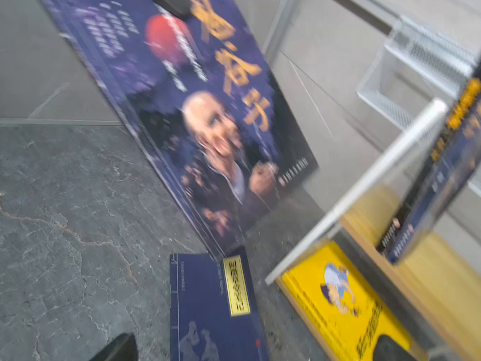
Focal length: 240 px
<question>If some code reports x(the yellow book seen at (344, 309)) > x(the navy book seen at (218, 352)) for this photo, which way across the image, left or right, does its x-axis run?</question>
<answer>right</answer>
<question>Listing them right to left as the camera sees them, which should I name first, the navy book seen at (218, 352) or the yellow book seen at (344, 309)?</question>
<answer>the yellow book</answer>
